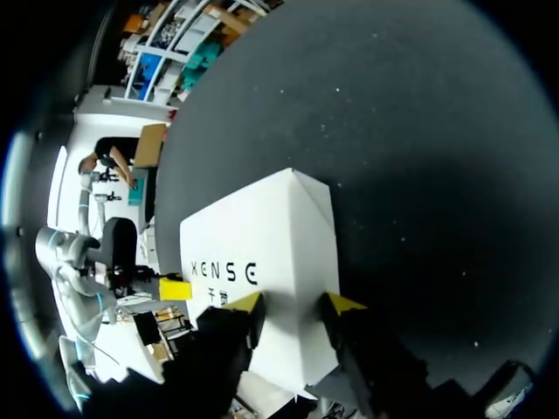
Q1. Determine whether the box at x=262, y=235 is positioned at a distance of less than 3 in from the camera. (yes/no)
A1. No

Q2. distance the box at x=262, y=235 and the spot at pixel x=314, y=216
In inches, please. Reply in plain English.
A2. roughly 1.3 in

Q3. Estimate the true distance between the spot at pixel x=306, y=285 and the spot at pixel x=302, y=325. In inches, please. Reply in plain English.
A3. Looks like 0.9 in.

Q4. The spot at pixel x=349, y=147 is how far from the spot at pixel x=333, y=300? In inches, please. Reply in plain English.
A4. Roughly 4.0 in in a straight line.

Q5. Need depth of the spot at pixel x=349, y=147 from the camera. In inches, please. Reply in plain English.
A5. It's roughly 4.7 in from the lens.

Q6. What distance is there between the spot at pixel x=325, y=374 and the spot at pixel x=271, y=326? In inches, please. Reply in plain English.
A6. Around 2.3 in, point to point.

